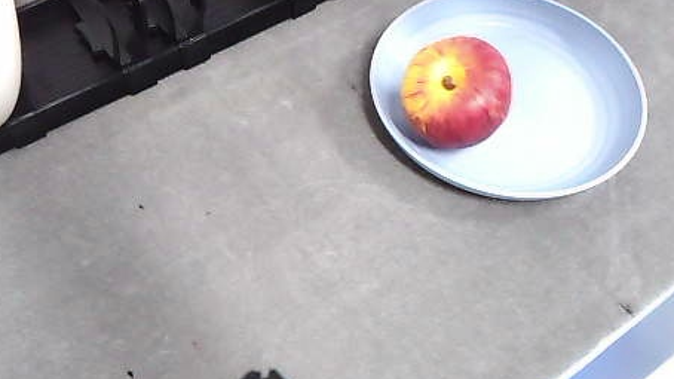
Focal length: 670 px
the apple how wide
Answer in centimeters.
~7.2 centimeters

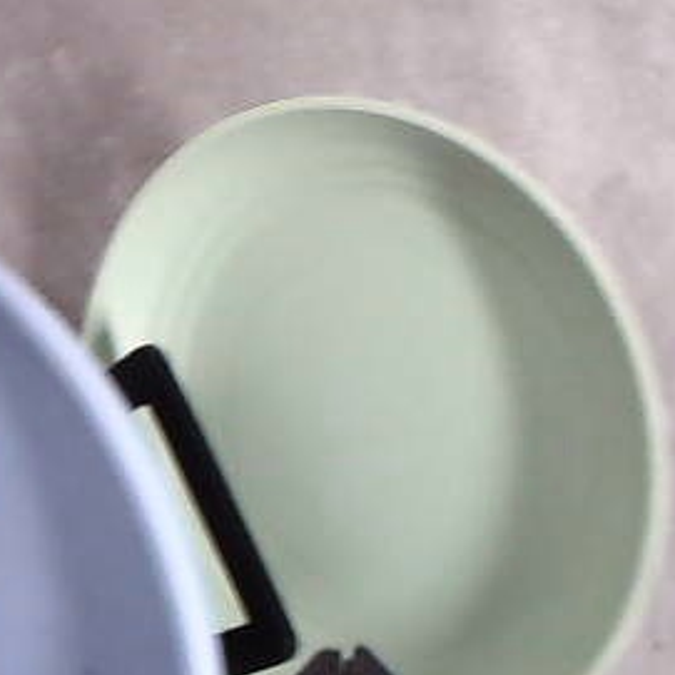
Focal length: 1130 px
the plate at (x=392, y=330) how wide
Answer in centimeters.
~18.5 centimeters

